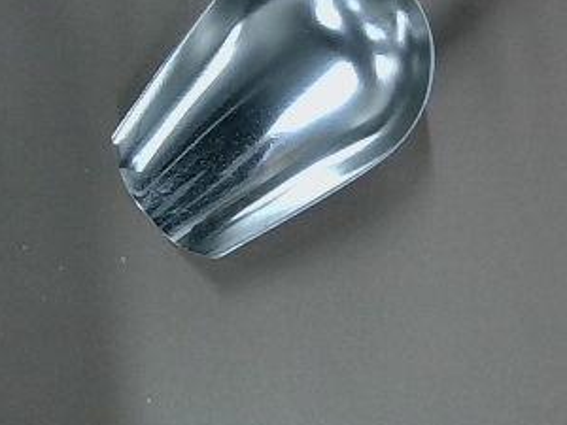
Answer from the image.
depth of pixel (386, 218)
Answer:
38.8 cm
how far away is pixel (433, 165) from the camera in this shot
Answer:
38.8 cm
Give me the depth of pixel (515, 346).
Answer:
38.6 cm
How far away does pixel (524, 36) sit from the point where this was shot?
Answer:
39.1 cm
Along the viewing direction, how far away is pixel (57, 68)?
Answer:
38.8 cm
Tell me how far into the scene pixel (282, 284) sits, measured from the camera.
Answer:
38.6 cm
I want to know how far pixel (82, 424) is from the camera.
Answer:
38.3 cm
